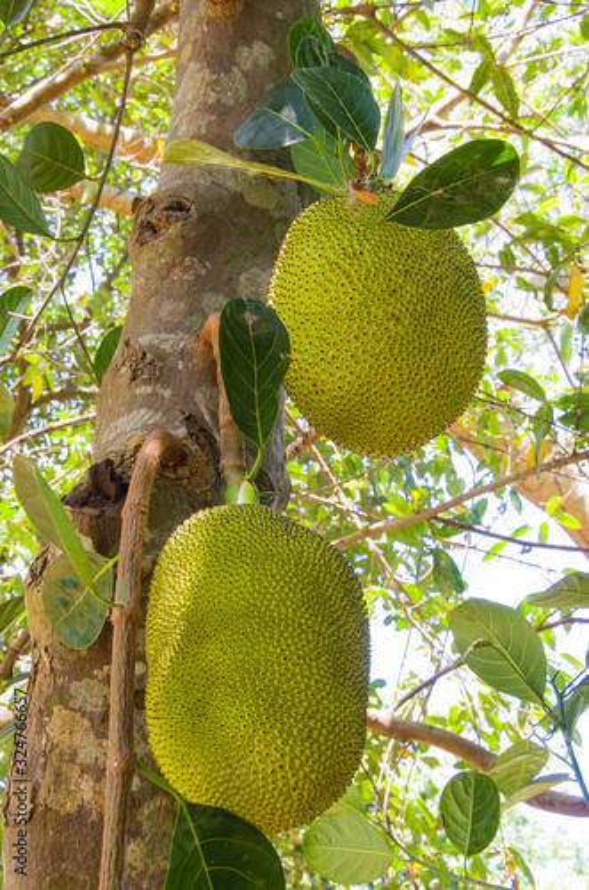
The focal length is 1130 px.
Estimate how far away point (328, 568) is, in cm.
117.6
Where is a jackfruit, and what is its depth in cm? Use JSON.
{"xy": [257, 666], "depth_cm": 107.3}
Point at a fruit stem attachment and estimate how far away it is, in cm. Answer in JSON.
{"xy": [225, 413], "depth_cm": 125.8}
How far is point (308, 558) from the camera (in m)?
1.161
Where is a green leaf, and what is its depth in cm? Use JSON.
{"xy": [225, 161], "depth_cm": 125.8}
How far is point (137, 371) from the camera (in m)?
1.328
